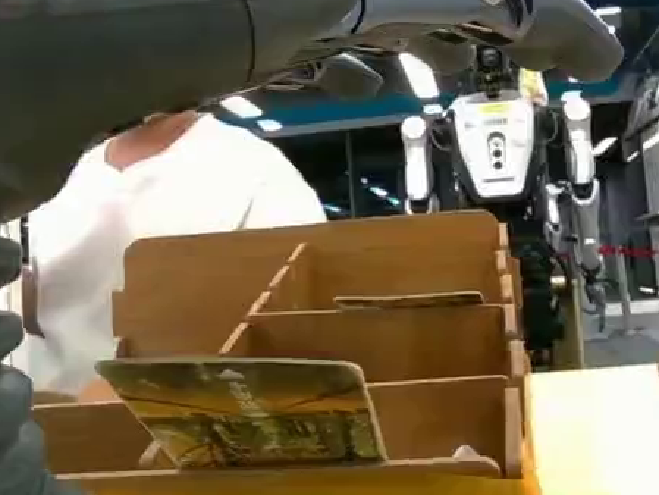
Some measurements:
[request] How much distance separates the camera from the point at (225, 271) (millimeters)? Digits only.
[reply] 335
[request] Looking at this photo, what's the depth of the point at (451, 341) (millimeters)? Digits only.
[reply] 229
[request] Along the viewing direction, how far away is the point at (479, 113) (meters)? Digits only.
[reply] 1.874
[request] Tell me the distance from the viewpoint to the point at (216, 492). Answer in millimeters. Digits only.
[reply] 172
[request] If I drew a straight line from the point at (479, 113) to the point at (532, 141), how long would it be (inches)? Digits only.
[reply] 7.1
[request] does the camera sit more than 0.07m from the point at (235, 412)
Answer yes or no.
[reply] Yes
